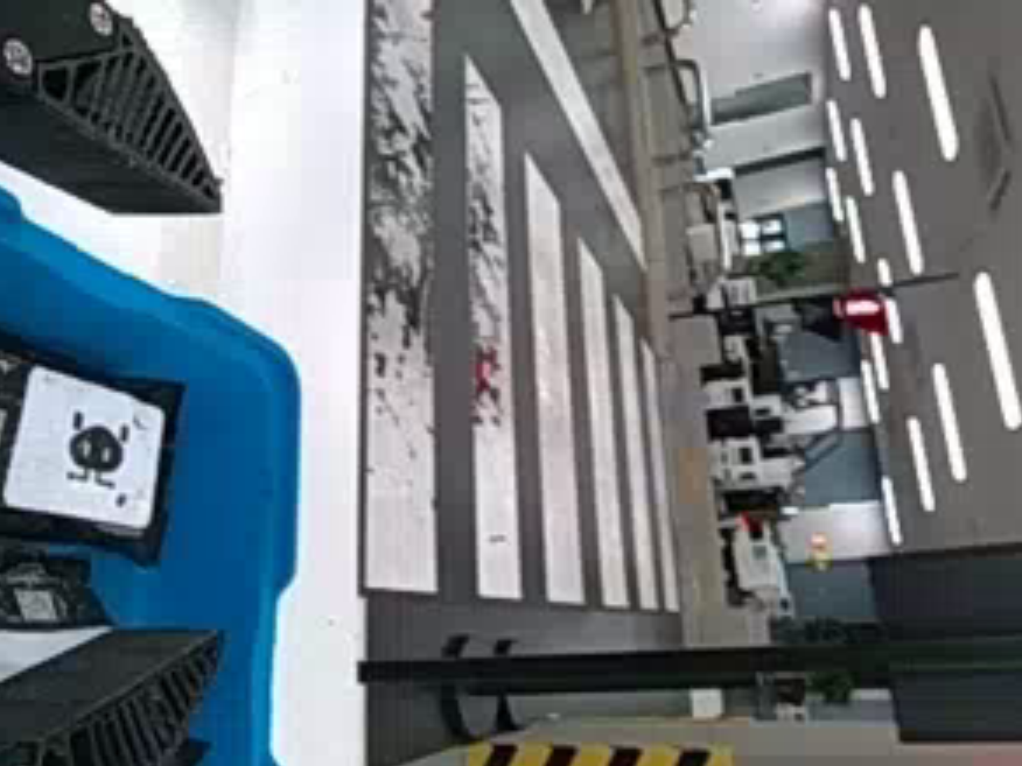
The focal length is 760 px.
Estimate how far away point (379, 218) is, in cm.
226.8
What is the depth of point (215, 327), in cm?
35.1
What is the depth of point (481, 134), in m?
3.230
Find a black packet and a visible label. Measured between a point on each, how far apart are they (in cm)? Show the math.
Black packet: at (15, 445), depth: about 28.6 cm
Visible label: at (82, 463), depth: about 31.0 cm
Difference across the image: about 1.5 cm
Depth difference = 31.0 - 28.6 = 2.4 cm
Distance = sqrt(difference across the image^2 + depth difference^2) = sqrt(1.5^2 + 2.4^2) = 2.8 cm
